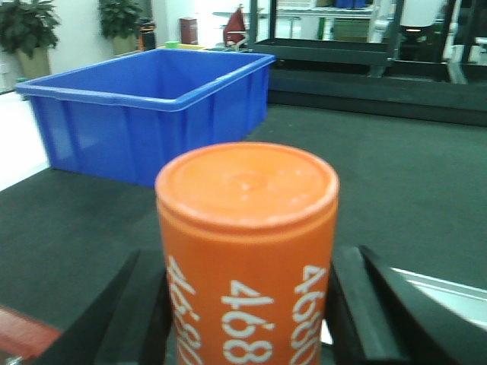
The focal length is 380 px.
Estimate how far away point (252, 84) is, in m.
0.87
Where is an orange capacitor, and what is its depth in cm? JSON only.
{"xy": [247, 229], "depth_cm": 7.6}
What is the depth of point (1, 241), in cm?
54.9
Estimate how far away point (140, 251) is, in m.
0.11
